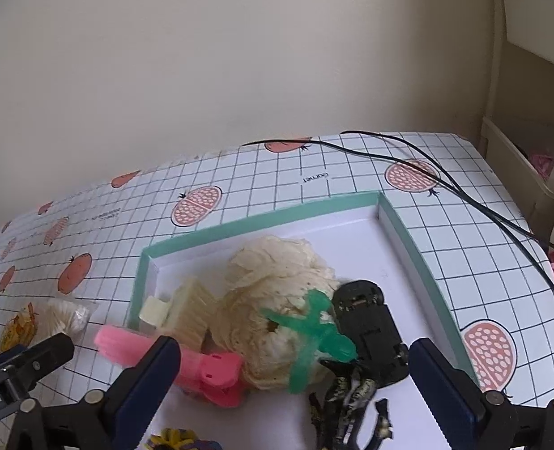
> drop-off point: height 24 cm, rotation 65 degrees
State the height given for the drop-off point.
The drop-off point's height is 24 cm.
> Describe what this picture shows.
A shallow container with a green rim sits on a patterned tablecloth, holding a crumpled beige item, a pink object, a green piece and some black objects, with dark gripper fingers at the bottom edge.
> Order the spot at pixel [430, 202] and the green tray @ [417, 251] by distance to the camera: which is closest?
The green tray @ [417, 251]
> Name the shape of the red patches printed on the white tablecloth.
Round or oval
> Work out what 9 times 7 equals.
9 times 7 equals 63.
